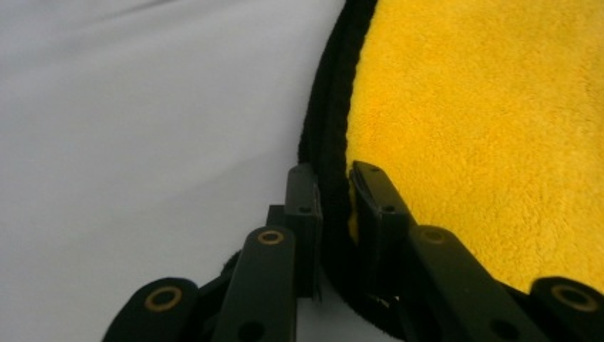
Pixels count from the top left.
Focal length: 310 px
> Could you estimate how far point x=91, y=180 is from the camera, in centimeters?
11.3 cm
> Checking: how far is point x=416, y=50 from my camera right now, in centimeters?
15.0 cm
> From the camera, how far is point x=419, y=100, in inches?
5.4 in
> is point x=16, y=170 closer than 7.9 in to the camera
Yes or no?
yes
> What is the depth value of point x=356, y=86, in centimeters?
13.1 cm
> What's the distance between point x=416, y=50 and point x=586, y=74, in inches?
3.6 in
